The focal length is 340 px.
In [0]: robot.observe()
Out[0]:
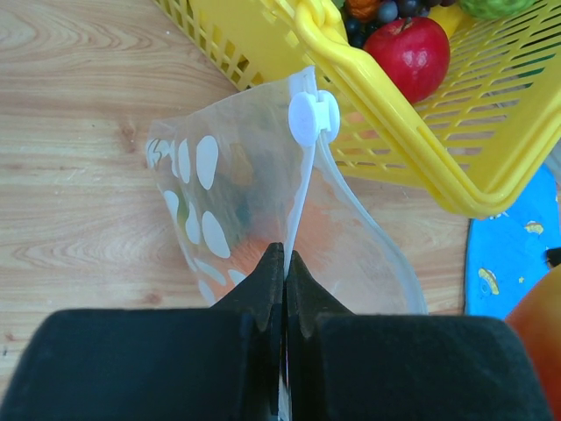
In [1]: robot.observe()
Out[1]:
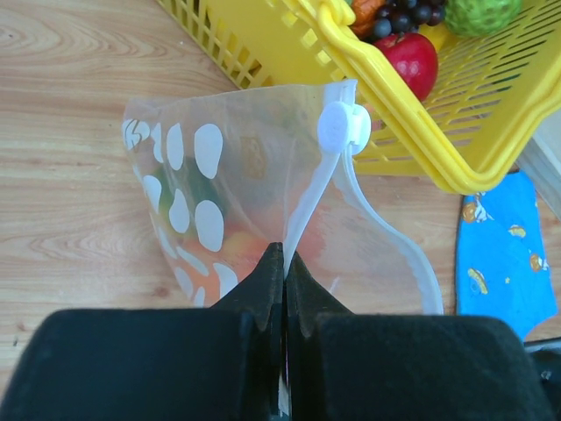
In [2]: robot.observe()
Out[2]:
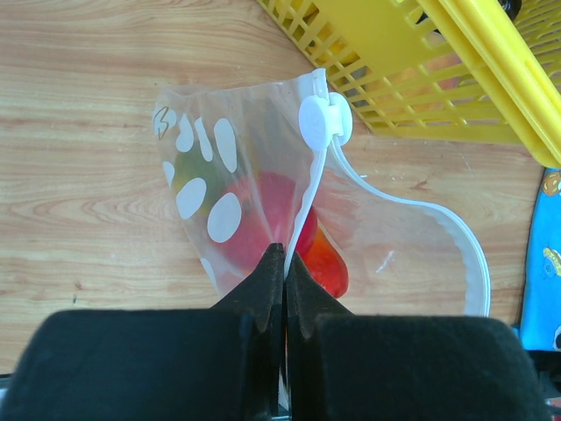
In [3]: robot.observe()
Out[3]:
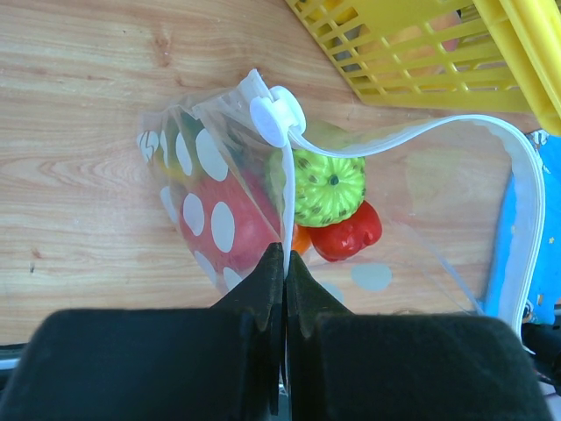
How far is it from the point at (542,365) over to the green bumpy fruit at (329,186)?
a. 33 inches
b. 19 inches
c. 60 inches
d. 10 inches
b
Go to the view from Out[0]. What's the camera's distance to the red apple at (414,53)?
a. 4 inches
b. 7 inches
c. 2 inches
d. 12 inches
d
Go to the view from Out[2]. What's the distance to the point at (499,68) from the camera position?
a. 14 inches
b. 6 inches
b
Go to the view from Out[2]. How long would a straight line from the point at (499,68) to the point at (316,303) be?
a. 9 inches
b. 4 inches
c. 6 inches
c
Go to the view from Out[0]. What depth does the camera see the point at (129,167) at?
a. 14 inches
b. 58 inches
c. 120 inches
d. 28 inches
a
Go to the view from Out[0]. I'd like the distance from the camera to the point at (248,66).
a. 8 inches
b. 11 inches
b
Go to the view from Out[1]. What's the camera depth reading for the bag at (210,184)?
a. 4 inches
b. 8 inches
b
